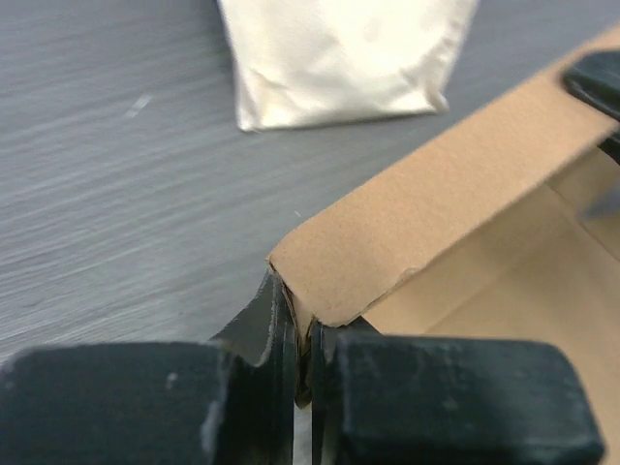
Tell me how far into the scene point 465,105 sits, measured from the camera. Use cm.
~27.9 cm
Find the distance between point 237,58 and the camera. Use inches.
~8.6 in
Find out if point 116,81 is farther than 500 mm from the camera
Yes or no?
No
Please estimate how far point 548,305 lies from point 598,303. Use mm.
~30 mm
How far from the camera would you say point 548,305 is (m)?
~0.211 m
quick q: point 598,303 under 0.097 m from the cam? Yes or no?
No
